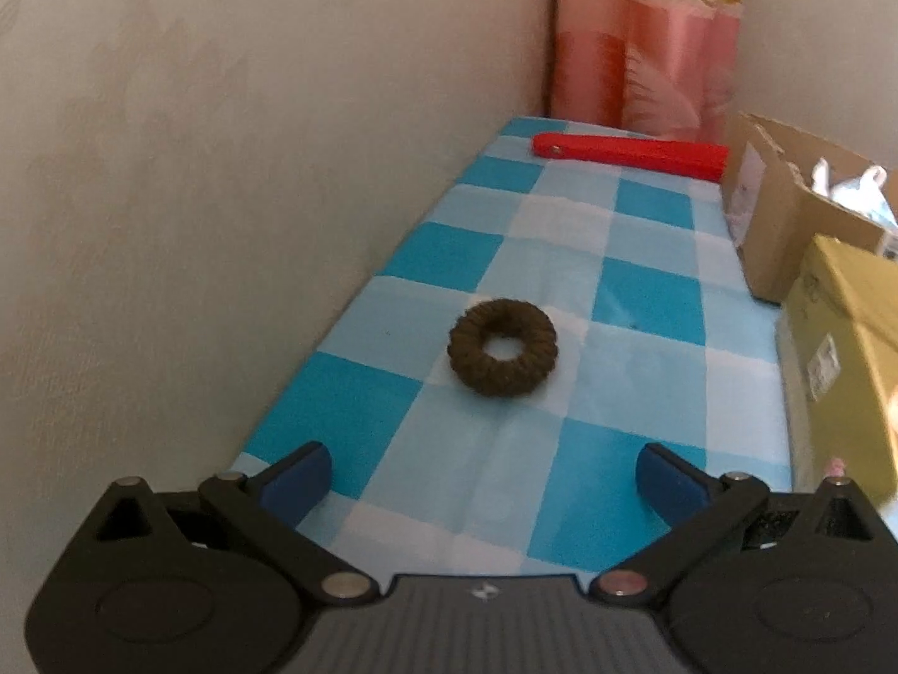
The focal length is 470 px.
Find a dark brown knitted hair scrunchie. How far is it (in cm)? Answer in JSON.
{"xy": [501, 317], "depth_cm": 19.0}
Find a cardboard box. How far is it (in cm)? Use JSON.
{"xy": [886, 371], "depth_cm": 10.3}
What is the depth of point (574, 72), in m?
0.51
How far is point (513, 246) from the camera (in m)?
0.25
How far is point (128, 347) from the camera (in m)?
0.10
